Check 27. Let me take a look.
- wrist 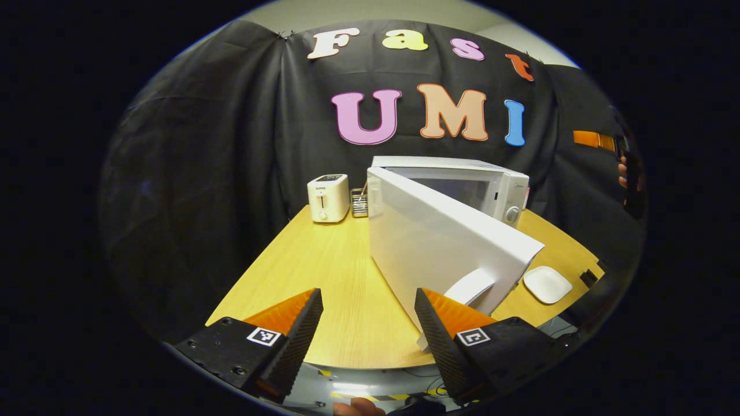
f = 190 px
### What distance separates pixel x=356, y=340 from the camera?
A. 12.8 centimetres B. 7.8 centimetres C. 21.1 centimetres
C. 21.1 centimetres

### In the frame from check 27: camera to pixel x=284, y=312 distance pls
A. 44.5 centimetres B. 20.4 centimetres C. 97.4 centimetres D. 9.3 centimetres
D. 9.3 centimetres

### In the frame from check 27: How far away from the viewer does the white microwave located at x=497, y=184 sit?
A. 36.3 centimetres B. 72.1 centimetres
A. 36.3 centimetres

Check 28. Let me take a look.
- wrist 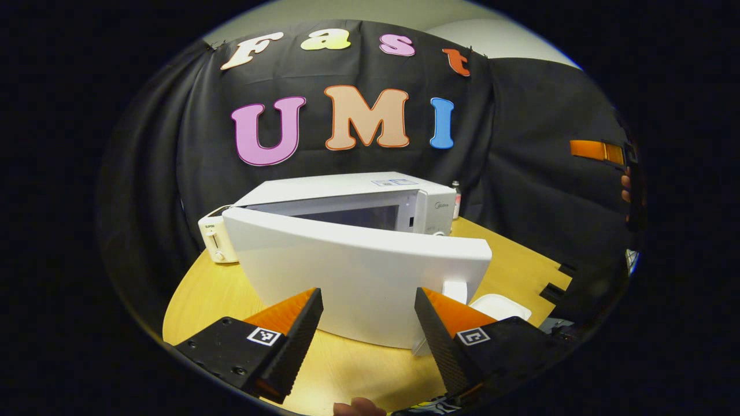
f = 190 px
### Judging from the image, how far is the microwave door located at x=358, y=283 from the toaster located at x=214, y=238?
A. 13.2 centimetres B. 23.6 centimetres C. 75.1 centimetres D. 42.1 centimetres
D. 42.1 centimetres

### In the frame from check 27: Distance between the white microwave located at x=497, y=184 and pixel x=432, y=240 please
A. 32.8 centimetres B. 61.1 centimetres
A. 32.8 centimetres

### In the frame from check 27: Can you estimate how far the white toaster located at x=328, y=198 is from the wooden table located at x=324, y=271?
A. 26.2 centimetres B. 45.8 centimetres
A. 26.2 centimetres

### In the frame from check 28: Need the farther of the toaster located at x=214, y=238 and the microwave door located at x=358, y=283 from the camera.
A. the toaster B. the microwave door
A. the toaster

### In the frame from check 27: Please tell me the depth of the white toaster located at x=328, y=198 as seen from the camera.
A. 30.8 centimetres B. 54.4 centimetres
B. 54.4 centimetres

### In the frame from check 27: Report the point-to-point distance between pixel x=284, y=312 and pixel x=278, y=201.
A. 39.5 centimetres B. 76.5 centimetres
B. 76.5 centimetres

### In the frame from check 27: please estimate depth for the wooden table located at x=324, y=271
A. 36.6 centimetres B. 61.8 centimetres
A. 36.6 centimetres

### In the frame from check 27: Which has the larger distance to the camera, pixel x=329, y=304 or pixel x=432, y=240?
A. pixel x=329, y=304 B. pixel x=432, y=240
A. pixel x=329, y=304

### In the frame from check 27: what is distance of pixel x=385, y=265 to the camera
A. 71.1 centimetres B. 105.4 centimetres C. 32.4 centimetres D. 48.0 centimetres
C. 32.4 centimetres

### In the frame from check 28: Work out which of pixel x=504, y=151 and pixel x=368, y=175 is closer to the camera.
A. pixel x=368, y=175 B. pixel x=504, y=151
A. pixel x=368, y=175

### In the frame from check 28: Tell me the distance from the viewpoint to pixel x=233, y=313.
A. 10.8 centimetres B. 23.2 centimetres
B. 23.2 centimetres

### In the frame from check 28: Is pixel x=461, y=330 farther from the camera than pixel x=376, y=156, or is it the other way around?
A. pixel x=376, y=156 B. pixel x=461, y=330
A. pixel x=376, y=156

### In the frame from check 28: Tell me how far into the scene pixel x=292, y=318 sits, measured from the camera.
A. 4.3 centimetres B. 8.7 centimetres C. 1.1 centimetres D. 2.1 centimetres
B. 8.7 centimetres

